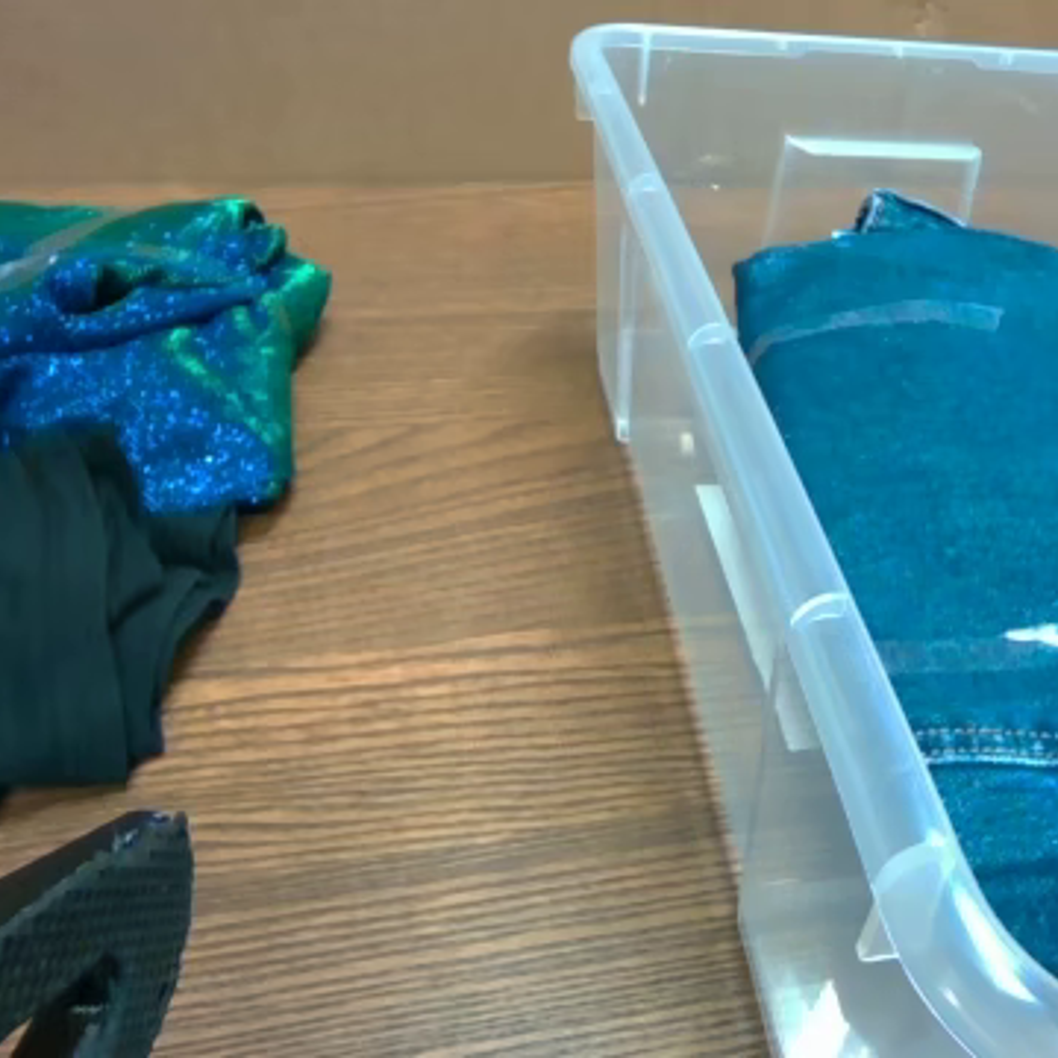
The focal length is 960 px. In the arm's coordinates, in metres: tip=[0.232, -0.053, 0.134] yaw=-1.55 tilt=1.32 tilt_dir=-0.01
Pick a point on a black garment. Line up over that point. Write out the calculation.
Black garment: at (13, 598)
Where the gripper would land: below the picture
Offset right in the picture ≈ -0.163 m
Offset up in the picture ≈ 0.133 m
Picture right, in the arm's axes = (cos(yaw), sin(yaw)) = (cos(-1.55), sin(-1.55)) = (0.021, -1.000)
Picture up, in the arm's axes = (-sin(yaw), cos(yaw)) = (1.000, 0.021)
Move = offset right × picture right + offset up × picture up = -0.163 × (0.021, -1.000) + 0.133 × (1.000, 0.021) = (0.130, 0.166) m
Goal = tip + move = (0.232, -0.053) + (0.130, 0.166) = (0.362, 0.113) m
Length of the move = √(0.130² + 0.166²) = 0.211 m
Already lined up (within 0.02 m)? 0.211 ≥ 0.02, so no
